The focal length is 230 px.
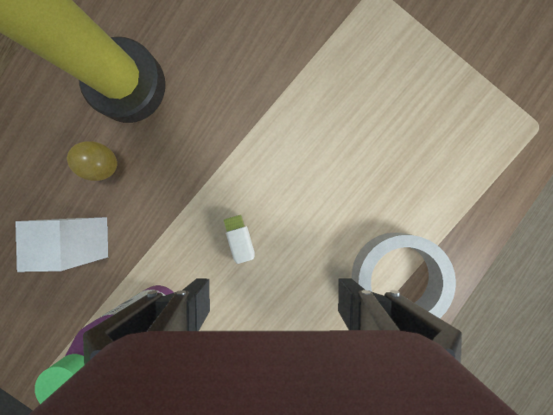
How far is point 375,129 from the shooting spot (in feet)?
0.872

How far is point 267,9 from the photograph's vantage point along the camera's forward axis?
0.268 m

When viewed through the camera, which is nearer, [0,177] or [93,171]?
[93,171]

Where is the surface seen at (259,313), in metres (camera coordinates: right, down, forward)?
(-0.020, 0.125, 0.270)

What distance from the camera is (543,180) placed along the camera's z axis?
26.2 centimetres

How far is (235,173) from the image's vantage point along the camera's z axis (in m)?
0.270

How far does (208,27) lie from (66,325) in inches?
15.61

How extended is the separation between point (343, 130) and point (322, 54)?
0.303ft

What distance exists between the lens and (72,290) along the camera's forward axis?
0.903ft

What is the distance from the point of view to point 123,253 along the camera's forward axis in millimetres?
273

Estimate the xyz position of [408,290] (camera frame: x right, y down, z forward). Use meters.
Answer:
(0.154, 0.096, 0.266)

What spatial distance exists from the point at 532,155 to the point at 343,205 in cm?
22.4

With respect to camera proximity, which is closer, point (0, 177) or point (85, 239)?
point (85, 239)

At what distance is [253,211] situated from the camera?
0.269 metres

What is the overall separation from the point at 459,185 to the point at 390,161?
0.276ft

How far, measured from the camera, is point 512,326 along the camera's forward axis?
0.976m

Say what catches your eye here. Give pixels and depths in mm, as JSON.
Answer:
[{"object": "block", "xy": [60, 243], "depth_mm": 215}, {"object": "ball", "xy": [92, 161], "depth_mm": 235}, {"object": "plug", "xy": [238, 239], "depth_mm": 252}]
